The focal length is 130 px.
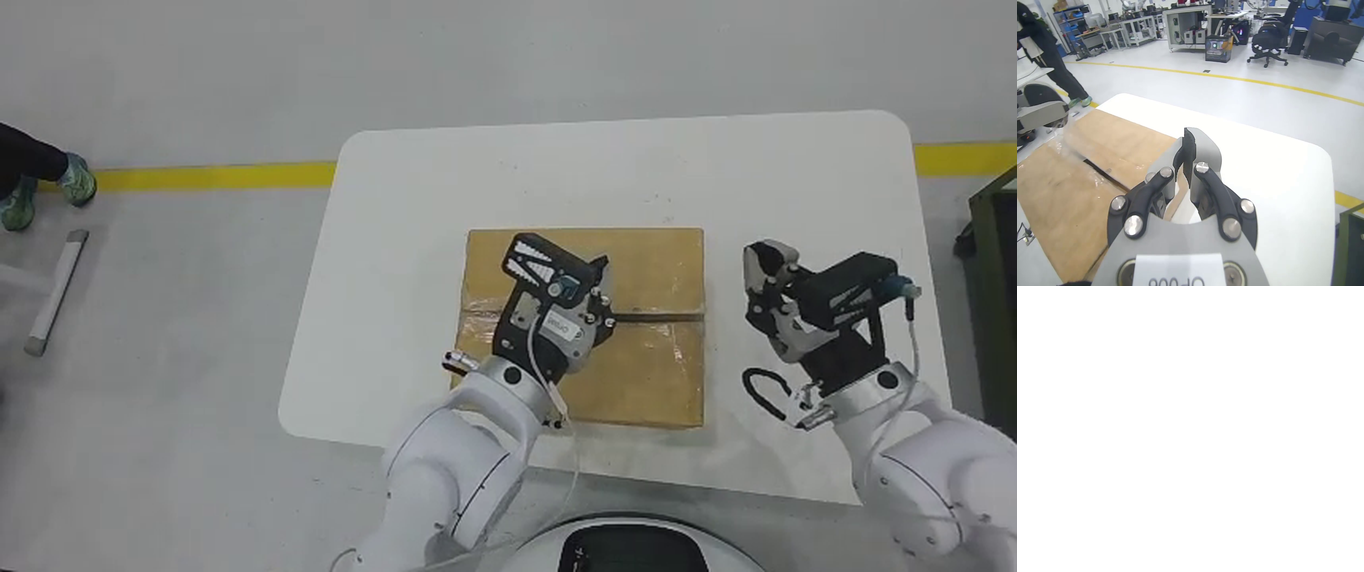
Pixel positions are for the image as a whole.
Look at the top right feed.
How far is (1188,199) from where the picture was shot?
13.00 inches

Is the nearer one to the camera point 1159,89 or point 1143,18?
point 1159,89

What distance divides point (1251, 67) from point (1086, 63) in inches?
171.69

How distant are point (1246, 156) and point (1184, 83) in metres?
1.956

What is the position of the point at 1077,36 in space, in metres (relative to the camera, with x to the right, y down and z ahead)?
(-3.400, -3.344, 3.875)

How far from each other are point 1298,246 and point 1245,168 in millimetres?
196

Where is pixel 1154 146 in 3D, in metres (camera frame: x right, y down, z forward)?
(-0.054, 0.012, 0.245)

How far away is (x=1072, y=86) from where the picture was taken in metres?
1.831

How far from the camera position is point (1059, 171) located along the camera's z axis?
23.8 cm

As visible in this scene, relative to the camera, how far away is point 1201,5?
2478 millimetres

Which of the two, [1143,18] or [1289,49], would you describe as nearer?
[1289,49]

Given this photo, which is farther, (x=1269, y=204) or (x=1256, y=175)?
(x=1256, y=175)

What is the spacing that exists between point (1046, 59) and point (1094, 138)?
7.098 feet

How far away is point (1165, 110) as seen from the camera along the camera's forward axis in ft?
1.956

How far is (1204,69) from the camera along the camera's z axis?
236.4 cm

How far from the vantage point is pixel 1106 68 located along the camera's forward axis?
3.146 metres

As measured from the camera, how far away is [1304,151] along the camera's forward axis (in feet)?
1.217
